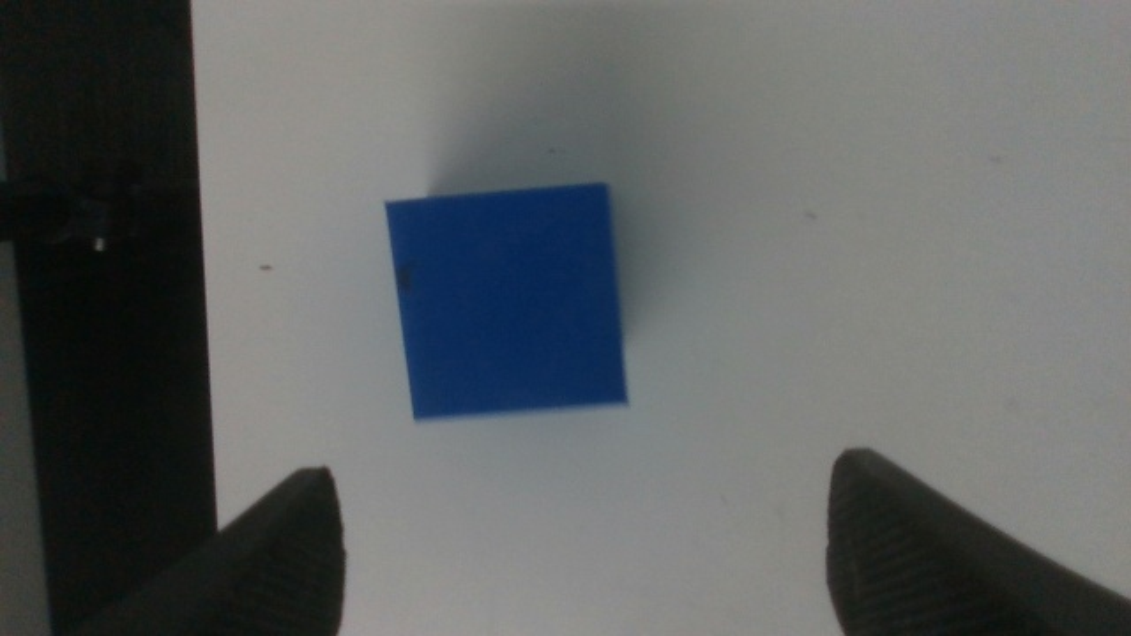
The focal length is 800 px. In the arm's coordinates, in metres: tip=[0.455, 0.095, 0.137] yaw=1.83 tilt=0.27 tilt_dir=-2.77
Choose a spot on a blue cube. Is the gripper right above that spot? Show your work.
Blue cube: at (509, 301)
Where the gripper would land: (597, 415)
Gap right in the picture ≈ -0.019 m
Gap up in the picture ≈ 0.028 m
Picture right, in the arm's axes = (cos(yaw), sin(yaw)) = (cos(1.83), sin(1.83)) = (-0.256, 0.967)
Picture up, in the arm's axes = (-sin(yaw), cos(yaw)) = (-0.967, -0.256)
Move = gap right × picture right + gap up × picture up = -0.019 × (-0.256, 0.967) + 0.028 × (-0.967, -0.256) = (-0.022, -0.026) m
Target = tip + move = (0.455, 0.095) + (-0.022, -0.026) = (0.433, 0.069) m
Distance to move = √((-0.022)² + (-0.026)²) = 0.034 m
Lined up (within 0.02 m)? 0.034 ≥ 0.02, so no
